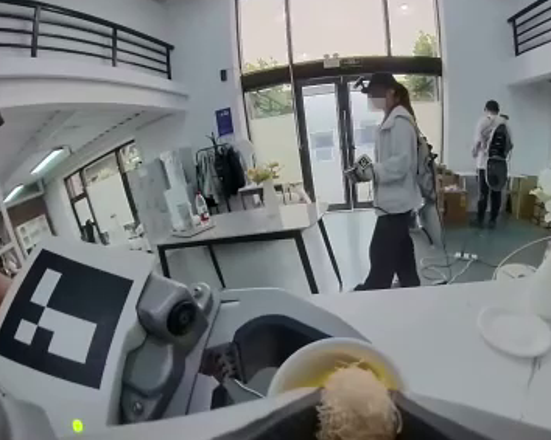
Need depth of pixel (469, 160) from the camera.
3.06 m
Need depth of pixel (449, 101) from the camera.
3.02 m
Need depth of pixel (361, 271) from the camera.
2.21 m
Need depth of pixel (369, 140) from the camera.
3.84 m
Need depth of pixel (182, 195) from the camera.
4.48 m
